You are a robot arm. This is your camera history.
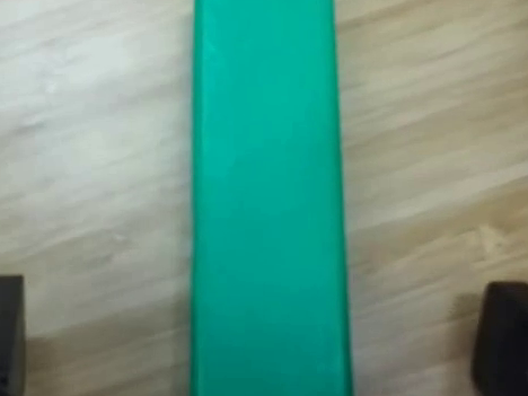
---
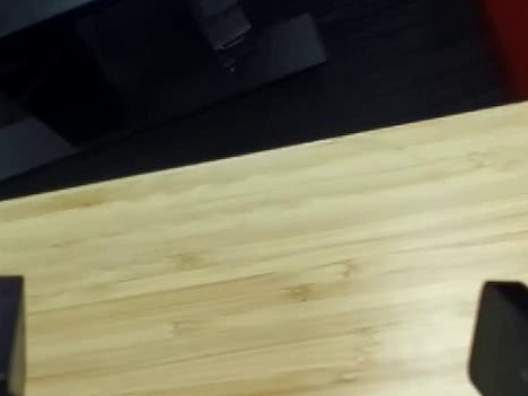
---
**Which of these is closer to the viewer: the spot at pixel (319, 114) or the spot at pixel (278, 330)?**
spot at pixel (278, 330)

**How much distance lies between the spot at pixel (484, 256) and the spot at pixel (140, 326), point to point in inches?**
5.5

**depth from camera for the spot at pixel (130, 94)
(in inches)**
44.0

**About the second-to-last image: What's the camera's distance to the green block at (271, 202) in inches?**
6.4

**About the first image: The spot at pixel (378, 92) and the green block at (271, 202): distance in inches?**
1.7

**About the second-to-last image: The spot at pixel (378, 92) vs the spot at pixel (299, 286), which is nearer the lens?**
spot at pixel (299, 286)

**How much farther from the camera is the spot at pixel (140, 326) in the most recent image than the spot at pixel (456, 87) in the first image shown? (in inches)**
6.0

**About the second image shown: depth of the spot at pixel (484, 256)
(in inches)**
13.8

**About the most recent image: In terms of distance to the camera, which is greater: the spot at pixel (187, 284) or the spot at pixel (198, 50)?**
spot at pixel (198, 50)

